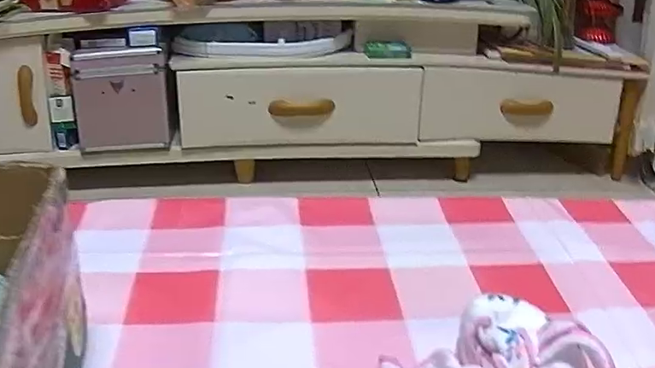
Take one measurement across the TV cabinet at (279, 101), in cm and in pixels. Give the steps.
True size ≈ 30.8 cm
Edges: (279, 1), (280, 158)
Size in pixels = √((280 − 279)² + (158 − 1)²) = 157 px
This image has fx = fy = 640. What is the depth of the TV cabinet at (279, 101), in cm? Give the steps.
Distance = focal length × true size ÷ size in pixels = 640 × 30.8 ÷ 157 = 125.6 cm
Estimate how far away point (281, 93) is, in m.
1.186
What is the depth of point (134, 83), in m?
1.155
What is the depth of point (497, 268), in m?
0.355
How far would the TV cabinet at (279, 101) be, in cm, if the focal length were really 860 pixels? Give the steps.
Distance = focal length × true size ÷ size in pixels = 860 × 30.8 ÷ 157 = 168.7 cm
